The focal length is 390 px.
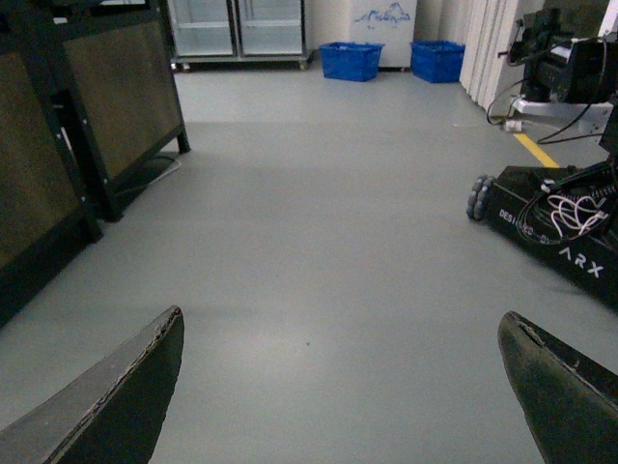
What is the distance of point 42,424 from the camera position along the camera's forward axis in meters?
0.062

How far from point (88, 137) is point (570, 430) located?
1392mm

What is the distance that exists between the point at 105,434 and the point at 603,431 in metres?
0.089

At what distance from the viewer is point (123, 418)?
7.2 centimetres

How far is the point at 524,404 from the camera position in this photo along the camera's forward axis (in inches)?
3.47

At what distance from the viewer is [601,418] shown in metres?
0.068

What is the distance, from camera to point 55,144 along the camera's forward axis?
1073 millimetres

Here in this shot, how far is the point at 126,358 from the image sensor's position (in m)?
0.077

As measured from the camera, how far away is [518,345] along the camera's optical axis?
90mm

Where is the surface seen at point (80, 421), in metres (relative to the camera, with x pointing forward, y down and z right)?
(0.062, 0.030, -0.037)

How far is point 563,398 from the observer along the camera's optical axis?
0.077 m

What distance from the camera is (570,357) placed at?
0.079 metres

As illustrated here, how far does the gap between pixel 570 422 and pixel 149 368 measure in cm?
8.5

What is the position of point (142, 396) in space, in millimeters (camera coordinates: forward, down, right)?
(77, 32, -34)

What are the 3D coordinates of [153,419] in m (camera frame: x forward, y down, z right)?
(0.084, 0.040, -0.035)
